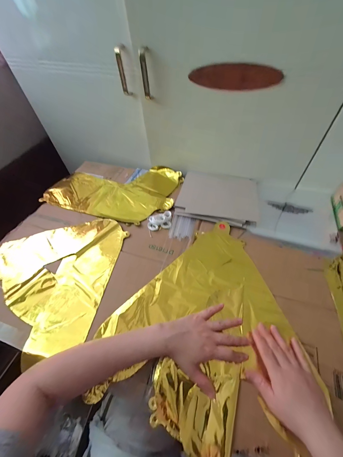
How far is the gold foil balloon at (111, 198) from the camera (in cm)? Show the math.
Endpoints: (41, 198), (175, 189)
Actual size ≈ 42.9 cm
Apparent size = √((175 − 41)² + (198 − 189)²) = 134 px
Focal length ≈ 200 px
Depth = focal length × actual size / apparent size = 200 × 42.9 / 134 = 64.0 cm
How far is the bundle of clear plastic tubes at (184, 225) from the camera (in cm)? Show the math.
Endpoints: (185, 216), (179, 240)
Actual size ≈ 6.5 cm
Apparent size = √((185 − 179)² + (240 − 216)²) = 25 px
Depth = focal length × actual size / apparent size = 200 × 6.5 / 25 = 52.0 cm
